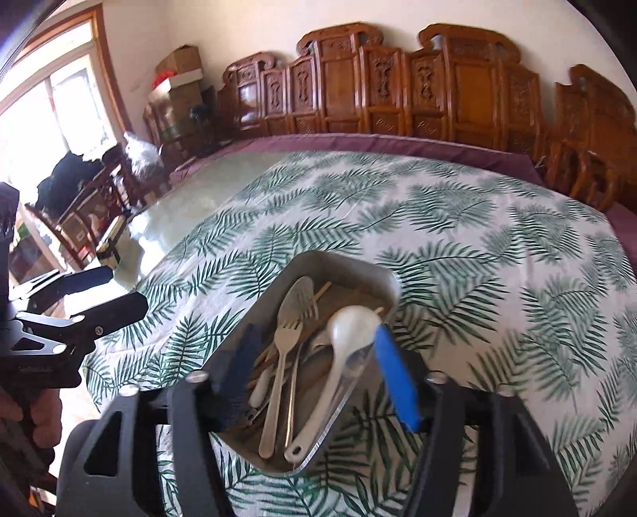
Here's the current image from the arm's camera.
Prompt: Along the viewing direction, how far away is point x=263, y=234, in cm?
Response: 40.6 cm.

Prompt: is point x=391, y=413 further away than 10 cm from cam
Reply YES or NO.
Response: YES.

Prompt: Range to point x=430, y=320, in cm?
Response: 24.1 cm.

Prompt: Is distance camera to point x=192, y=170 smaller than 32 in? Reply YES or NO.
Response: NO.

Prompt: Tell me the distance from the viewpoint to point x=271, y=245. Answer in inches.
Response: 15.1 in.

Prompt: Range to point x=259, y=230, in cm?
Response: 42.0 cm.

